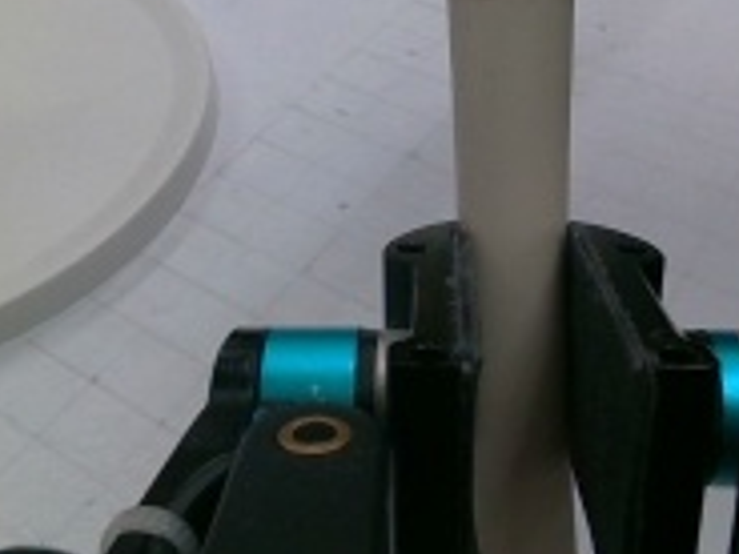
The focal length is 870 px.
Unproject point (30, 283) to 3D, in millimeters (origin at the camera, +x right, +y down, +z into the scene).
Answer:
(-90, 1, 239)

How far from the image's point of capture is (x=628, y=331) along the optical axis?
7.6 centimetres

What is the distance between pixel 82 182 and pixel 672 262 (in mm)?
177

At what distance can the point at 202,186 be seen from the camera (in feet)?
0.909

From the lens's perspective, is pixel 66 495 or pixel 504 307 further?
pixel 66 495

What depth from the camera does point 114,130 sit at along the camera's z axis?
0.278 metres

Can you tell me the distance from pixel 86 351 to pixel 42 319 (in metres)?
0.017

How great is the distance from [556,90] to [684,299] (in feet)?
0.551

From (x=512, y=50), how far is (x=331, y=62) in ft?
0.763

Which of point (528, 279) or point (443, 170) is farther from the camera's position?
point (443, 170)

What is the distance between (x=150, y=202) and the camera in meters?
0.260

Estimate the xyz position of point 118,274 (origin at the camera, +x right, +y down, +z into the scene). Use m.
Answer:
(-0.071, -0.001, 0.254)

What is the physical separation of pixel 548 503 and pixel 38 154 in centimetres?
22.1

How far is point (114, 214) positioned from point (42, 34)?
0.098m

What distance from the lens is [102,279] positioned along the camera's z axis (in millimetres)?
252

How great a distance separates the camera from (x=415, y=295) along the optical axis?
84 millimetres

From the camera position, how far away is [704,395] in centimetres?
6.9

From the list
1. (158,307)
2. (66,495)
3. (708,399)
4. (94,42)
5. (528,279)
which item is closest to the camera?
(708,399)

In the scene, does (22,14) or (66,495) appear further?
(22,14)

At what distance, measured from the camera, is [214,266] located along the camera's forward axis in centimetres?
25.6

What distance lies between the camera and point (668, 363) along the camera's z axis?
0.229ft

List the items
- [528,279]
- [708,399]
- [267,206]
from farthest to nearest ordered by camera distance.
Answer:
[267,206], [528,279], [708,399]

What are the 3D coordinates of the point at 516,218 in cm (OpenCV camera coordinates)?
(1.6, -0.6, 9.1)
